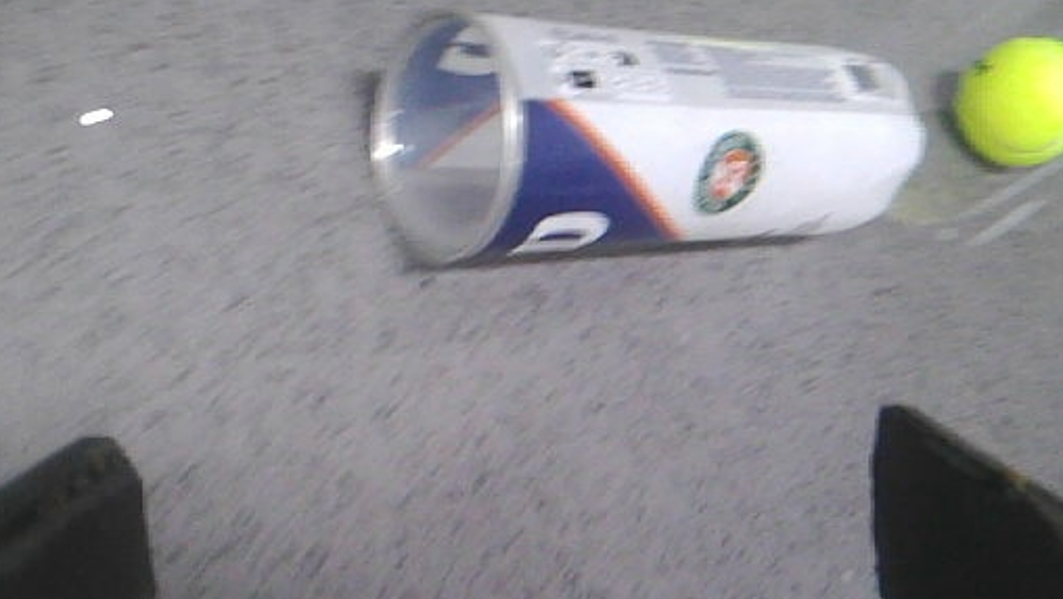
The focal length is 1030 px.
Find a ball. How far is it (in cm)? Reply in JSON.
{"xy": [1030, 101], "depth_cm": 52.3}
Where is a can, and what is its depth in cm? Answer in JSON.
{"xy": [528, 135], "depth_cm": 28.6}
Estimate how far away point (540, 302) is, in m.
0.348
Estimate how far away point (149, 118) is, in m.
0.299
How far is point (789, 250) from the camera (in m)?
0.438
